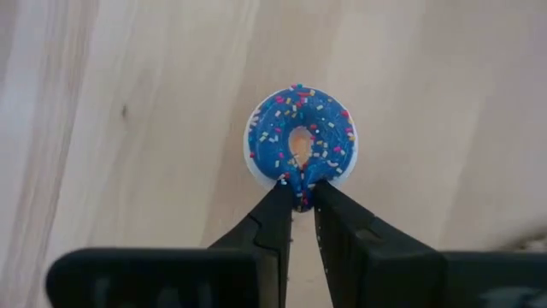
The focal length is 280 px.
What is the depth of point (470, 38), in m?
0.158
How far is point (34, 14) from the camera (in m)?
0.158
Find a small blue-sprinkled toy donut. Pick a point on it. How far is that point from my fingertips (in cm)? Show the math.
Where the fingertips would meet: pixel (299, 200), depth: about 10.9 cm
Small blue-sprinkled toy donut: pixel (301, 107), depth: about 10.6 cm
Forward = object depth - fingertip depth = 10.6 - 10.9 = -0.3 cm
Right of the fingertips: about 0.1 cm
Down from the fingertips: about -3.6 cm
Straight-line distance = sqrt(forward^2 + right^2 + down^2) = sqrt((-0.3)^2 + 0.1^2 + (-3.6)^2) = 3.6 cm
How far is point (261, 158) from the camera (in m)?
0.102
